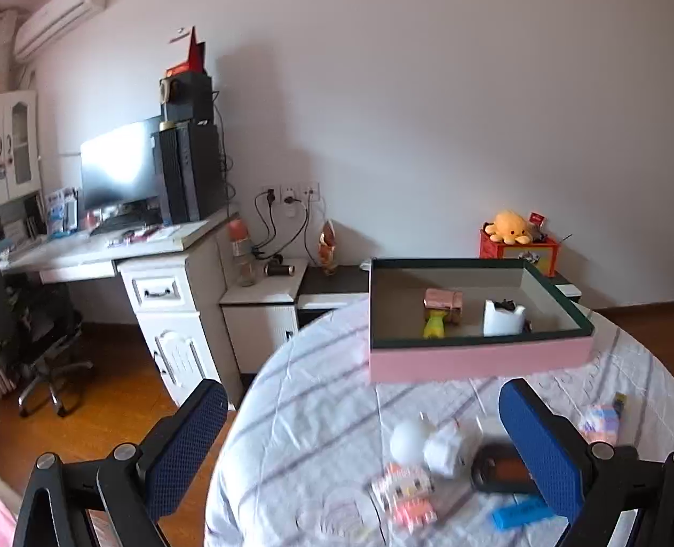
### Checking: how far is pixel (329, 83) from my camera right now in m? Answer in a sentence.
The camera is 1.216 metres from pixel (329, 83).

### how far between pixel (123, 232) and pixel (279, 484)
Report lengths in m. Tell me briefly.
Approximately 1.266 metres.

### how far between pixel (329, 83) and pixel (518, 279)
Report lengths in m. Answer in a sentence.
My estimate is 1.123 metres.

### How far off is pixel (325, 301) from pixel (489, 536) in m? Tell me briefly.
Just about 1.062 metres.

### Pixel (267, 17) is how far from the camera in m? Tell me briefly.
Looks like 1.100 metres.

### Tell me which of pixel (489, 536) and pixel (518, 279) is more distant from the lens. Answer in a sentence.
The more distant is pixel (518, 279).

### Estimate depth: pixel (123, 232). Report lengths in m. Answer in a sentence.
The depth is 1.131 metres.

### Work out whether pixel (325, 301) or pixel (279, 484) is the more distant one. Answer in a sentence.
That would be pixel (325, 301).

